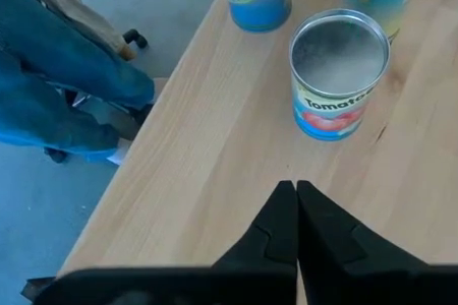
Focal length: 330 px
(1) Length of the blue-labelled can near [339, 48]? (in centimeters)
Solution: approximately 10.6 cm
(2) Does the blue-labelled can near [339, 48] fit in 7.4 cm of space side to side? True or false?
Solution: true
